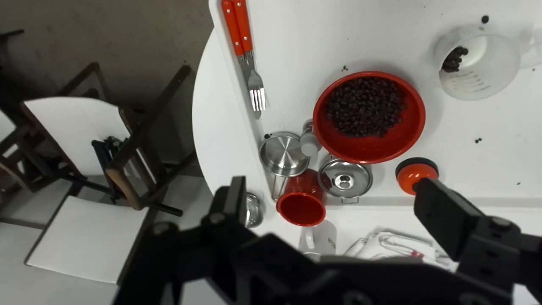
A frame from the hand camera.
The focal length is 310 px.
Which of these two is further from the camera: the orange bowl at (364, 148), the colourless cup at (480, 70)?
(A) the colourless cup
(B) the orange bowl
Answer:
(B) the orange bowl
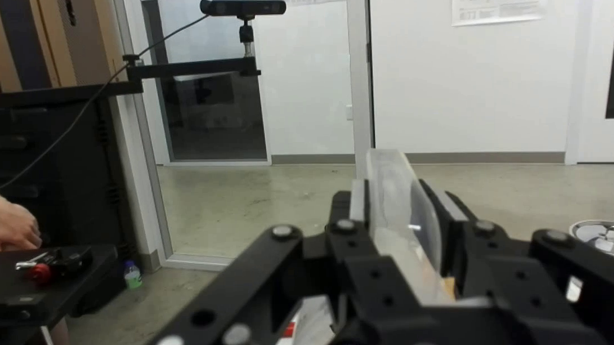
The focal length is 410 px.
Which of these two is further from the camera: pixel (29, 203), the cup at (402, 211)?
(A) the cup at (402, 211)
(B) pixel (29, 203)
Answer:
(B) pixel (29, 203)
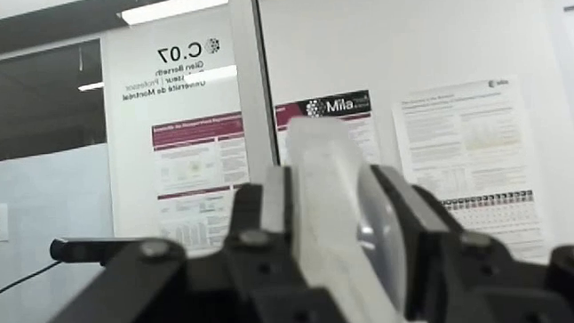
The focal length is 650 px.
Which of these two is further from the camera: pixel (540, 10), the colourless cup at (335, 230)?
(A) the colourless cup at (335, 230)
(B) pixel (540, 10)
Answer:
(B) pixel (540, 10)
